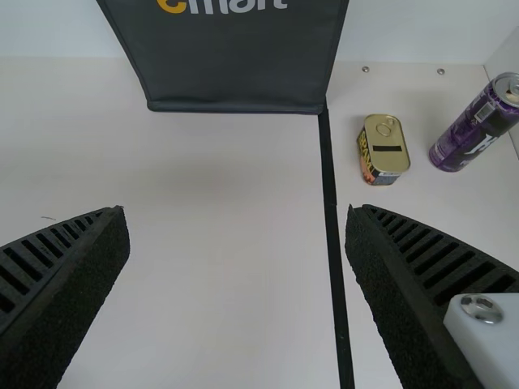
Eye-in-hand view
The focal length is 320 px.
If motion from the Spam can at (383, 149)'s position to the purple can at (491, 115)'s position continued one more equal step, would it end up to the right or left of the purple can at (491, 115)?
(a) left (b) right
Answer: (b) right
Which way should I slide the crop box to centre the purple can at (491, 115), left or right?
(a) left (b) right
Answer: (b) right
